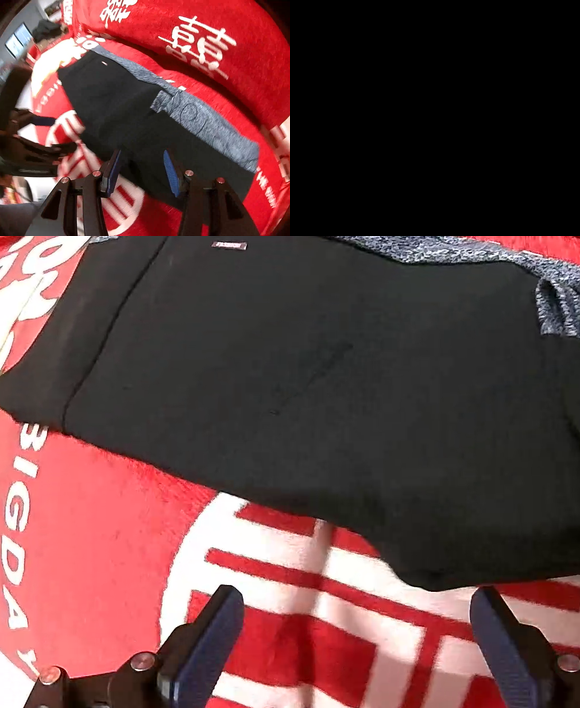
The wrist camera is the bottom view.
Of the red sofa seat near 83,562 and the spot at 534,548, which sits deeper in the scene?
Answer: the red sofa seat near 83,562
Depth ordering question: the spot at 147,250 in front of the spot at 373,465 relative to the camera? (Y/N)
Answer: N
Camera-to-spot at 164,596 range? No need to be exact.
Answer: 172 mm
Not the pixel distance, the real one: how far is the spot at 382,545 from the spot at 87,639? No need to be exact.
Answer: 187 mm
Is the separation between the pants near 353,402 and the camera under 65 mm? (Y/N)
Answer: N
So how far away from us is the spot at 382,545 in this picture? No need to be exact.
Answer: 146 mm
Is the spot at 87,639 more than 70 mm from where the picture was taken? (Y/N)
Answer: Y
Compute the norm of the vector from the red sofa seat near 83,562 to the spot at 373,465. No need to be exact.
Answer: 174 mm
